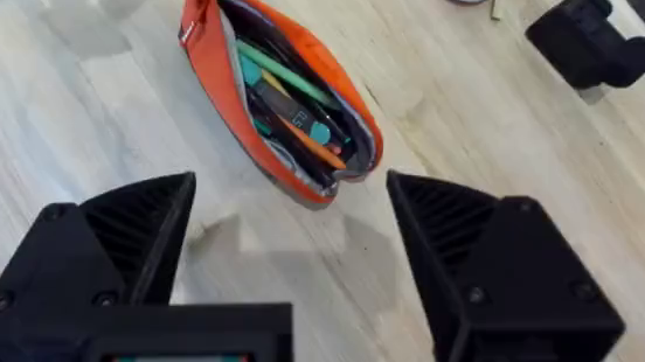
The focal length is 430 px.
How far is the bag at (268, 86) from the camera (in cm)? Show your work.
Real size ≈ 10.4 cm
Edges: (224, 120), (323, 45)
Apparent size = √((323 − 224)² + (120 − 45)²) = 124 px
Depth = focal length × real size ÷ apparent size = 430 × 10.4 ÷ 124 = 36.1 cm
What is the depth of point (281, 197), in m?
0.408
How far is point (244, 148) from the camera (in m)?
0.412
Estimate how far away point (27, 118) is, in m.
0.401
